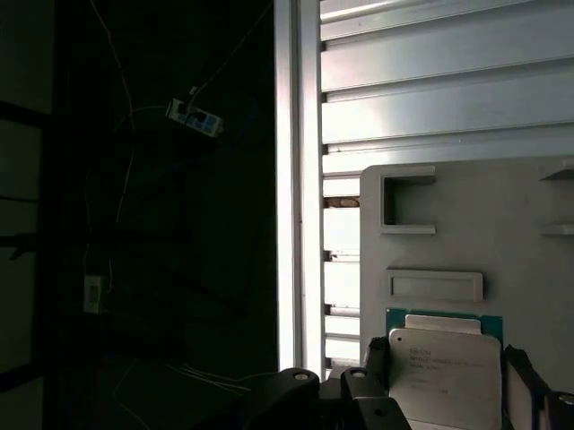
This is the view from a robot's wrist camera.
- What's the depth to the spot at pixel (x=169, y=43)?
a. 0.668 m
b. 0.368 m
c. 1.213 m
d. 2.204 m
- c. 1.213 m
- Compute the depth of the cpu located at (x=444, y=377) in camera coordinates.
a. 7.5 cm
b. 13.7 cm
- b. 13.7 cm
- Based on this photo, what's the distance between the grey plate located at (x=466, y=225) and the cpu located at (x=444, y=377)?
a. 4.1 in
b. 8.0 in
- a. 4.1 in
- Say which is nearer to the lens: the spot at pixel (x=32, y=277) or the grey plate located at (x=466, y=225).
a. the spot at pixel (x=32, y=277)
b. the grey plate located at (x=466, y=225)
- b. the grey plate located at (x=466, y=225)
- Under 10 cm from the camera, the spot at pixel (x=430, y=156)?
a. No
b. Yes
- a. No
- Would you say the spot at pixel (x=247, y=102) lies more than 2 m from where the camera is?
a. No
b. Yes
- a. No
